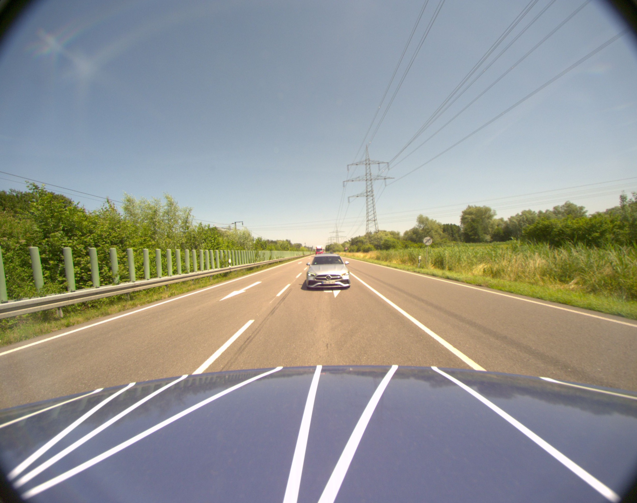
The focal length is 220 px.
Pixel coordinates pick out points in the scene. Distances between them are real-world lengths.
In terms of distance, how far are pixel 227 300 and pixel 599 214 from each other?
857 inches

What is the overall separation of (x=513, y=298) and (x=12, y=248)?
1552 centimetres

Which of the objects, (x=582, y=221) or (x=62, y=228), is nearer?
(x=62, y=228)

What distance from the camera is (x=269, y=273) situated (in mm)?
18889

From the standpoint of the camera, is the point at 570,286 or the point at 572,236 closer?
the point at 570,286

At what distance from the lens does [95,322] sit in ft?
19.6

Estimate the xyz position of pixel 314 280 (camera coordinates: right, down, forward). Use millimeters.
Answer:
(-192, 1056, 9072)

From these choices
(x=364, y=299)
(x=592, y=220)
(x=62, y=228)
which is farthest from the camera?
(x=592, y=220)

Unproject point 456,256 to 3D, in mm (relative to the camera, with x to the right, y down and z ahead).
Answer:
(8789, 144, 14339)

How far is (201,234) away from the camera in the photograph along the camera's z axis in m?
16.7

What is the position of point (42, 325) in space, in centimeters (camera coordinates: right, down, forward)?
(-681, 176, 550)

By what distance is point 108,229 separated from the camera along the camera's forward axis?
9.84m

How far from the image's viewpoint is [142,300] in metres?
8.57

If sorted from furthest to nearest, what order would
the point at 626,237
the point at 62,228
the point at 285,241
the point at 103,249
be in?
the point at 285,241 → the point at 626,237 → the point at 103,249 → the point at 62,228

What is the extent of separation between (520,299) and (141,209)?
21457mm

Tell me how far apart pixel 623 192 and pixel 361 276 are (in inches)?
577

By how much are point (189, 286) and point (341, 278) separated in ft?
26.7

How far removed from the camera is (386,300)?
7512 mm

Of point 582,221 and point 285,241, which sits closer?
point 582,221

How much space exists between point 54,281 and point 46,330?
344 centimetres

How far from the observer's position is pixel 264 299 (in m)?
8.18

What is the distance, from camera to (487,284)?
909 centimetres

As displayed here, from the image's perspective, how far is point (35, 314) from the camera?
16.8 ft
